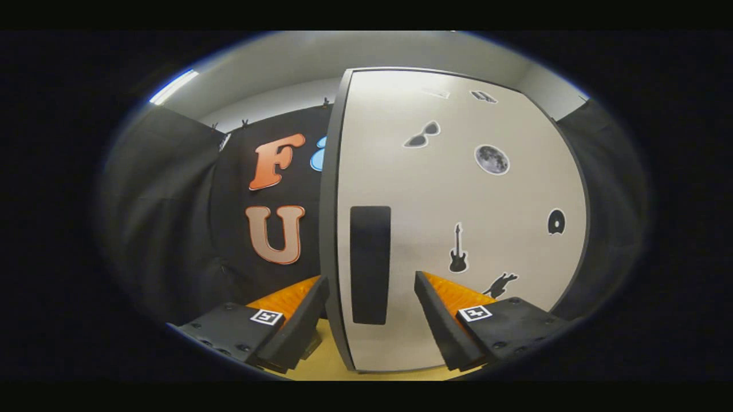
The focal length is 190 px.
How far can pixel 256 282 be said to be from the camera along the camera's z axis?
2.472 feet

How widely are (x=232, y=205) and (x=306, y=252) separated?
0.54 metres

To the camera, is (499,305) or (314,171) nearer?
(499,305)

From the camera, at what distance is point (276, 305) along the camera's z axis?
9.1 centimetres

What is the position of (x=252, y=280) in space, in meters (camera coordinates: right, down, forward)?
(-0.599, 0.387, 0.756)

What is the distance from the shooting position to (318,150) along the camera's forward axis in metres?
0.81

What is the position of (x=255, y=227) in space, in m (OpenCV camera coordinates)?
(-0.556, 0.078, 0.787)

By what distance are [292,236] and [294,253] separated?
86 mm

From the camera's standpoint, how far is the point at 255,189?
81.4cm

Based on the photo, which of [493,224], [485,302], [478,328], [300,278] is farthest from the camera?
[300,278]

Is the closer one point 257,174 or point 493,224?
point 493,224

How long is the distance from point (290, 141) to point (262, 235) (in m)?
0.56

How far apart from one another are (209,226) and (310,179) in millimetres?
706

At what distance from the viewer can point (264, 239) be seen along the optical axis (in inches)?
30.47

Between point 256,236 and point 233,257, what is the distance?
228mm

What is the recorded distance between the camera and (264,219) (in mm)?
785

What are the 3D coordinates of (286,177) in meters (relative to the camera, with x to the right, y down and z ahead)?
(-0.392, -0.192, 0.801)

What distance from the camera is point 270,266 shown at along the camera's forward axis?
0.76 meters

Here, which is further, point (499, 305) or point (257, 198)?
point (257, 198)

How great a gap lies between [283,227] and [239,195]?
370 millimetres

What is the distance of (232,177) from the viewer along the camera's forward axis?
2.774 feet

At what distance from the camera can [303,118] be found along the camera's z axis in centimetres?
87.2

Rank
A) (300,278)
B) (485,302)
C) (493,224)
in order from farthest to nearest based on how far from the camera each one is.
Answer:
(300,278), (493,224), (485,302)
